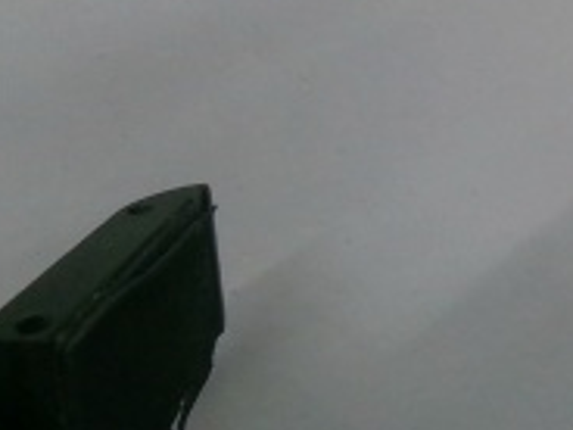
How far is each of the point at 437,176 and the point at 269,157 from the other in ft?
0.11

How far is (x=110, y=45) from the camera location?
0.491ft

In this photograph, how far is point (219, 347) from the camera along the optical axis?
12.1cm

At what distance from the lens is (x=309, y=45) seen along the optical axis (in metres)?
0.15

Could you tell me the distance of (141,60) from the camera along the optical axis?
0.15 meters

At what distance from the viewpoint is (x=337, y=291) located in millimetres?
123

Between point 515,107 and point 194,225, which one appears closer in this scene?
point 194,225

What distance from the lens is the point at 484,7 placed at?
147 mm

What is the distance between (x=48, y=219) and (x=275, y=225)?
0.134 ft

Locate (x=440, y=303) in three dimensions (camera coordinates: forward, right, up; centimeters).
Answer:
(12.0, 2.8, -1.6)

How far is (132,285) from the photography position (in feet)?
0.25

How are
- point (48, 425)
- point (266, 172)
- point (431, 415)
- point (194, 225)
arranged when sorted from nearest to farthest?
1. point (48, 425)
2. point (194, 225)
3. point (431, 415)
4. point (266, 172)

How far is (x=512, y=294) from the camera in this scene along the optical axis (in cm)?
11.9

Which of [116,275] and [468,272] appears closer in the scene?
[116,275]

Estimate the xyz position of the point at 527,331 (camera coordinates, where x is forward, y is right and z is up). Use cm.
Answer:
(11.6, 4.3, -2.1)

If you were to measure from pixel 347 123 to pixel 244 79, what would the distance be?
0.93 inches

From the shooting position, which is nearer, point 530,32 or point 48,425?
point 48,425

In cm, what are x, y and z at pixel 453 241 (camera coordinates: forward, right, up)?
(12.4, 3.1, -0.5)

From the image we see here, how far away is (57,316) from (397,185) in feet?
0.25

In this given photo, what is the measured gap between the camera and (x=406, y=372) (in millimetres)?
116

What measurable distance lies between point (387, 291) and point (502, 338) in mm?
22

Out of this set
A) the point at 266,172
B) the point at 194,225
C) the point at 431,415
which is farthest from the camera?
the point at 266,172

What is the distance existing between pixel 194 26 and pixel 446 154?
0.202ft
